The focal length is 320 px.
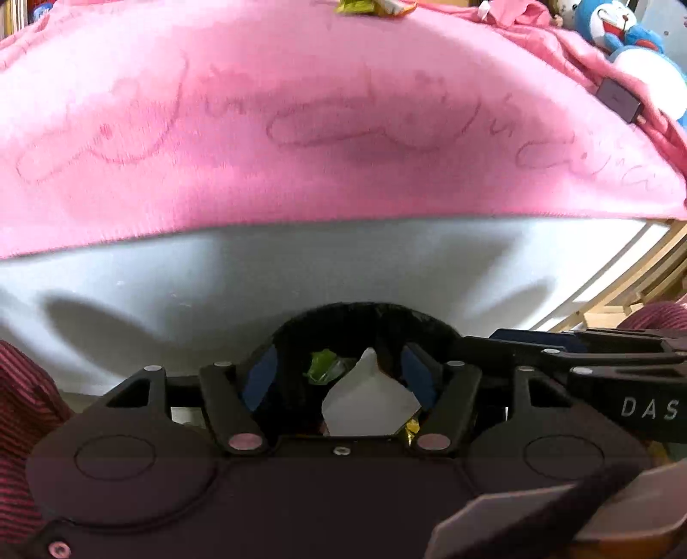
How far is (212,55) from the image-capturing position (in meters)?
0.118

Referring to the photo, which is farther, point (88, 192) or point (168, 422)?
point (88, 192)

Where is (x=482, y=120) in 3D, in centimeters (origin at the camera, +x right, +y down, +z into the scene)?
(7.1, -7.6, 13.8)

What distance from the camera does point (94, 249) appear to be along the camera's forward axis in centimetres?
20.8

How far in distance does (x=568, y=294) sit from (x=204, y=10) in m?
0.663

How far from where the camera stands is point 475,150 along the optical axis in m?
0.150

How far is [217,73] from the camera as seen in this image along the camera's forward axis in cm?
10.7

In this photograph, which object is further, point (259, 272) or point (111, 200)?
point (259, 272)

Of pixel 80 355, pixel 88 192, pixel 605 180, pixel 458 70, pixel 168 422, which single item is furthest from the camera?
pixel 80 355

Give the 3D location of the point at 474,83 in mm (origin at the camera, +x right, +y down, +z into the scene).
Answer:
(69, -96, 135)

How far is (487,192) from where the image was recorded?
0.563ft

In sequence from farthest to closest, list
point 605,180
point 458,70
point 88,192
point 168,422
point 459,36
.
1. point 459,36
2. point 605,180
3. point 458,70
4. point 88,192
5. point 168,422

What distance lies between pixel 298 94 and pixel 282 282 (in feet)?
0.646

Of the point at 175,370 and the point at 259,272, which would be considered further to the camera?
the point at 175,370

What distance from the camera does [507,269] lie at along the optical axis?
35.4 cm

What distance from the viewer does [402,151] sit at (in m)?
0.145

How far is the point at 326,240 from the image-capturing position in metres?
0.257

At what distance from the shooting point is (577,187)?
7.14 inches

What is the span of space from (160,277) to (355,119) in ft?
0.714

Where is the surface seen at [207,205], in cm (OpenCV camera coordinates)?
(-6.4, -3.2, 14.4)

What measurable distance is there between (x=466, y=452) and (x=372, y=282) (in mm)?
268

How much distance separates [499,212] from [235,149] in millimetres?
157

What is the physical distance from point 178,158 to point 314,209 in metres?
0.071
